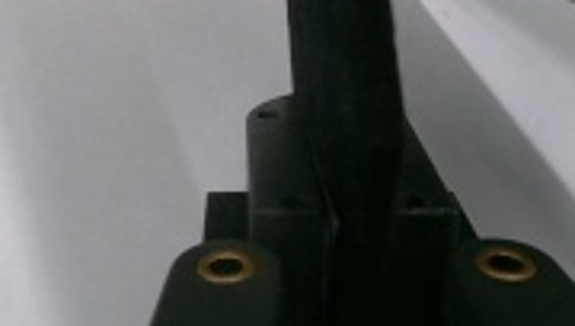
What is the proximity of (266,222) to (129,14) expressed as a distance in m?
0.12

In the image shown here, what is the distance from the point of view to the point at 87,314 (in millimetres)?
151

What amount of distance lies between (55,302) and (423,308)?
10.0 cm

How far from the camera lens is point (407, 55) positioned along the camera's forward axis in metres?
0.17

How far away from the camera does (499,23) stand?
0.18 meters

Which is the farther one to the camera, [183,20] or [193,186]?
[183,20]

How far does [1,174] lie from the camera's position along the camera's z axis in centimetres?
16.7

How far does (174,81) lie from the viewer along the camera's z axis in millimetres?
176

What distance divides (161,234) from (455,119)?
7.4cm

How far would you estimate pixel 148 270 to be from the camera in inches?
6.10

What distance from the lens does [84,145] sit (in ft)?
0.56

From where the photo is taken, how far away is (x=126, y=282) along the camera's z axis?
0.15m

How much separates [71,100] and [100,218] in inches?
1.35

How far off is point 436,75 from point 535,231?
0.04 metres

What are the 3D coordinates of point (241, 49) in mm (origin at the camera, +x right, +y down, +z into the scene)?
(-12, -30, 179)

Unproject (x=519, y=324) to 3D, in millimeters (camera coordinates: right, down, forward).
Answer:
(21, 14, 64)

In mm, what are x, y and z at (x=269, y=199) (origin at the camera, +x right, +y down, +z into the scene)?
(-2, 4, 82)

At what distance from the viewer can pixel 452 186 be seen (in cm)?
15.9

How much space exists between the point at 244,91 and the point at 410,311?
10.3 cm
